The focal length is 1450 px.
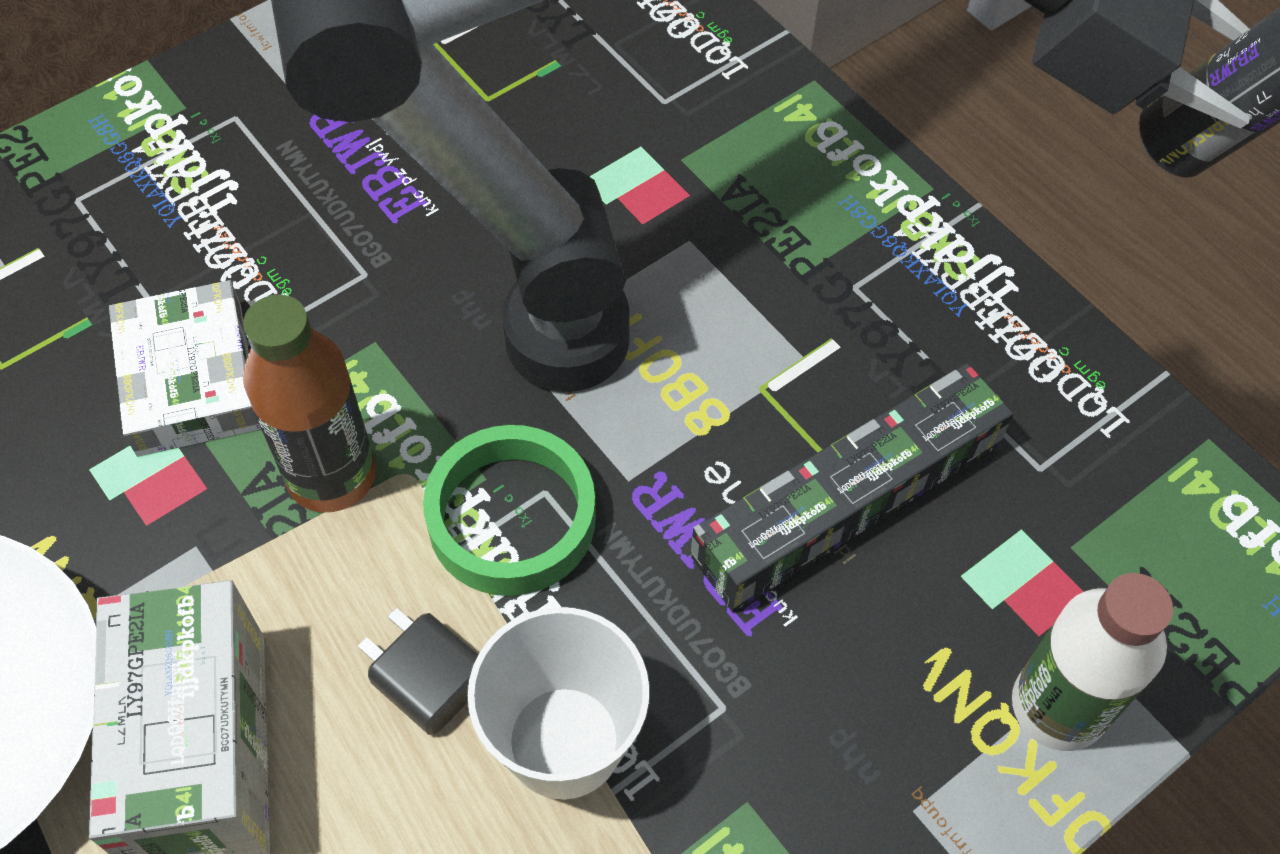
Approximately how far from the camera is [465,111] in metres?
0.668

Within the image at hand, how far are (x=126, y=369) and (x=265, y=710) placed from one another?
0.718 ft

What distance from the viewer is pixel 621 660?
0.712 meters

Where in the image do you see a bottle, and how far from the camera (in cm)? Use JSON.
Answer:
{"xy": [1093, 662], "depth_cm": 67.1}

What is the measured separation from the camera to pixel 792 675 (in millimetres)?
774

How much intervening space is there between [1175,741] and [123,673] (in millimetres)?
531

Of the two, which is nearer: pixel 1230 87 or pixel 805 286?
pixel 1230 87

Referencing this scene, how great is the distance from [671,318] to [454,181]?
0.739ft

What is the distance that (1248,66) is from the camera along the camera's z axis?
0.795 metres

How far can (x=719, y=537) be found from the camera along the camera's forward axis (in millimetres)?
771

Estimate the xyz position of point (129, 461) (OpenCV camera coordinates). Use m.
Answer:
(-0.293, 0.020, 0.833)

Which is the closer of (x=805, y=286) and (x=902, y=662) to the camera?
(x=902, y=662)

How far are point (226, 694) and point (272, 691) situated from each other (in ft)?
0.265

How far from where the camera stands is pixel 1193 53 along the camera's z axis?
2.199 metres

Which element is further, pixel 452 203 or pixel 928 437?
pixel 452 203

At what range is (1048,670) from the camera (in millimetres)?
705

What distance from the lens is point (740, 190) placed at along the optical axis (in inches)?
36.92

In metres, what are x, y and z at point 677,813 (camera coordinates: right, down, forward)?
(0.019, 0.196, 0.736)
